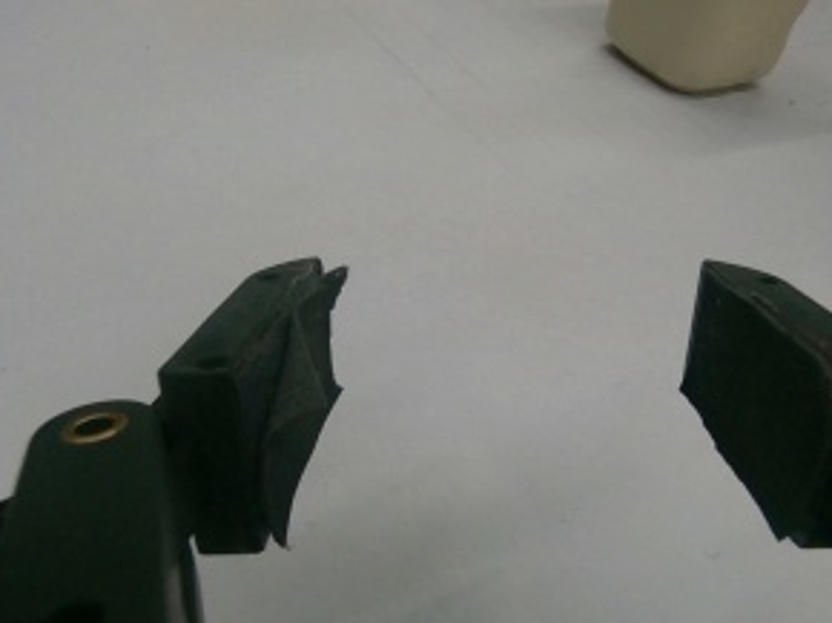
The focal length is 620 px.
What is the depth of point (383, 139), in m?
0.258
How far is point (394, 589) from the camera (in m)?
0.133
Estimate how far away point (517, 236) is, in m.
0.225
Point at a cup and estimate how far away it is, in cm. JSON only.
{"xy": [701, 41], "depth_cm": 30.5}
